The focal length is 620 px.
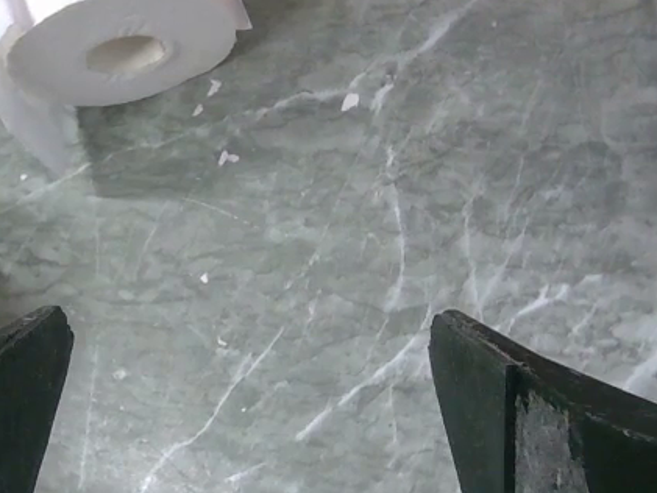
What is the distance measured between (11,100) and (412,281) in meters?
0.216

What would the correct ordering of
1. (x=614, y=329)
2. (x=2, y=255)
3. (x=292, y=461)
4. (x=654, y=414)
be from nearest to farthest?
1. (x=654, y=414)
2. (x=614, y=329)
3. (x=292, y=461)
4. (x=2, y=255)

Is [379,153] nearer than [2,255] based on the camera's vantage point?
Yes

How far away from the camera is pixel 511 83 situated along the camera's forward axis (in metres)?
0.315

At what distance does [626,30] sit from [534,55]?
0.141 ft

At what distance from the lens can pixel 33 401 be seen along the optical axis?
0.120 m

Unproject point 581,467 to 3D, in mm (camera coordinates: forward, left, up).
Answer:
(85, -34, -30)

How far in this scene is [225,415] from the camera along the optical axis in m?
0.327

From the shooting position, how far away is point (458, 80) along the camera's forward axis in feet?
1.048

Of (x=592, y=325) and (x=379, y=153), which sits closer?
(x=592, y=325)

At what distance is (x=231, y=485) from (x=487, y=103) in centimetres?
23.9

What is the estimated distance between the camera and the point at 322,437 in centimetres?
31.8

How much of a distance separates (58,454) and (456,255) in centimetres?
25.0

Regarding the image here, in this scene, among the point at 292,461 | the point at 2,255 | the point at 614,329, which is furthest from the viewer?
the point at 2,255

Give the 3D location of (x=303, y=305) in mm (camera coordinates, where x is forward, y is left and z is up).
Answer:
(324, 14, -31)

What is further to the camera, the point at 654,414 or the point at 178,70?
the point at 178,70

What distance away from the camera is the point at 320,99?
0.331m

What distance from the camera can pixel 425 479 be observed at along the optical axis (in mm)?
308

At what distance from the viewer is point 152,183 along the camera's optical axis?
1.129 ft

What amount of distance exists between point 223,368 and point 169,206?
9.6cm

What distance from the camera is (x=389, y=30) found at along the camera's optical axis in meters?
0.327

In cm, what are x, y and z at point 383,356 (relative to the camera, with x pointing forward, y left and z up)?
(31.6, -2.7, -5.6)

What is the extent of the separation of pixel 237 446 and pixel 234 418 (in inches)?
0.58
